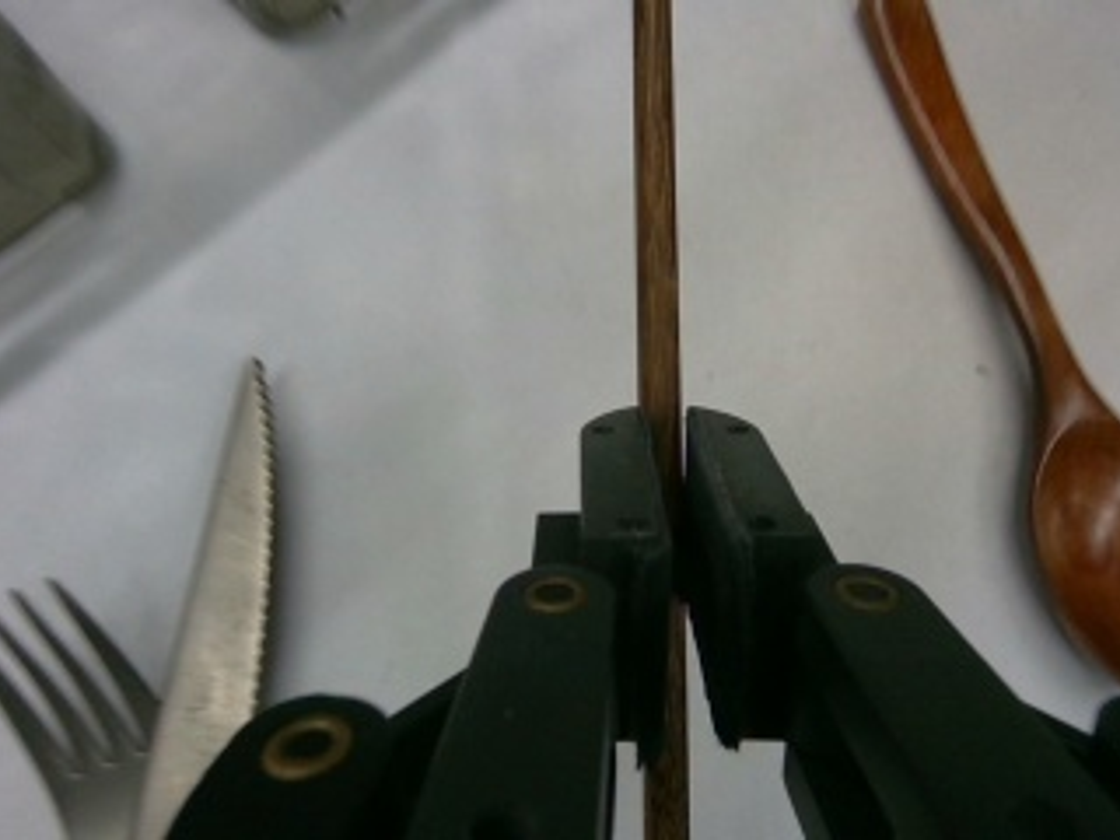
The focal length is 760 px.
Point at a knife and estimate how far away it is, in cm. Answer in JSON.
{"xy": [208, 708], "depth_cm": 14.4}
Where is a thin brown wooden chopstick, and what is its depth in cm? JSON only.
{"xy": [666, 792], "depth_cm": 9.4}
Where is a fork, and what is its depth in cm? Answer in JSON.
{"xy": [89, 761], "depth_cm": 13.8}
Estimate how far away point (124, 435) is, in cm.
15.3
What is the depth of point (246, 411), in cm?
14.9
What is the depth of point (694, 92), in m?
0.183
